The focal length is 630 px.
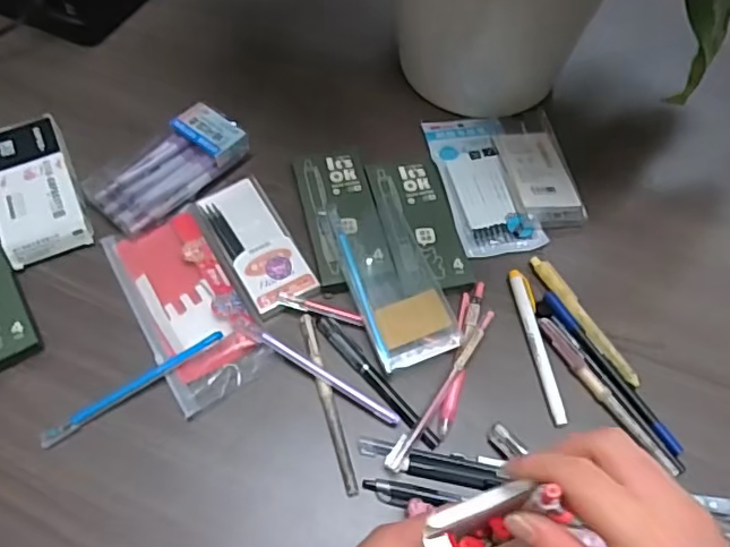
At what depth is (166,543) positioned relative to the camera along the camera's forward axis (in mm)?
452

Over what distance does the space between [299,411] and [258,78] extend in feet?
1.246

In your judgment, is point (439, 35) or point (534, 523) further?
point (439, 35)

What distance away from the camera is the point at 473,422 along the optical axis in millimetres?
505

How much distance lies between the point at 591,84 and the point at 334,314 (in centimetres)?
77.8

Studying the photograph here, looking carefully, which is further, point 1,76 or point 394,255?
point 1,76

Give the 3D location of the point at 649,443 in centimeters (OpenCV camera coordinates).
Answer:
(21.8, 13.0, 48.2)

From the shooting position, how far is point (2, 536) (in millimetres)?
446

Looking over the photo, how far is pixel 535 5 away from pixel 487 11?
45 mm

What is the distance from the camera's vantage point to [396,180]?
599 mm

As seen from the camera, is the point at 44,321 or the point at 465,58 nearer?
the point at 44,321

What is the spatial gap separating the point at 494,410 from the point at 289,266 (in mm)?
212

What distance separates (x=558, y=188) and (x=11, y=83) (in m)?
0.577

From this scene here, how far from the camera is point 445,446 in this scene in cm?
49.1

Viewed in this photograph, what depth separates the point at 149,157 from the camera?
0.606 metres

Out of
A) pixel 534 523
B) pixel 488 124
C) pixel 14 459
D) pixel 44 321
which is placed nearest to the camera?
pixel 534 523

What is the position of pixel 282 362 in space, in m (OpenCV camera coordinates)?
(-0.067, 0.073, 0.514)

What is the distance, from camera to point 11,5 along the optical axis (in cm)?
69.7

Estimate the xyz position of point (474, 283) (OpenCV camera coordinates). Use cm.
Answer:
(9.7, 0.9, 55.7)

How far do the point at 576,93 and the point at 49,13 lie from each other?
0.816 m

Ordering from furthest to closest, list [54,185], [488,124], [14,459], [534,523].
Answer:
[488,124] → [54,185] → [14,459] → [534,523]

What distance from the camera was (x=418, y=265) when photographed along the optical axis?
1.808 ft

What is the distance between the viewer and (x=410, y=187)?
0.597 meters
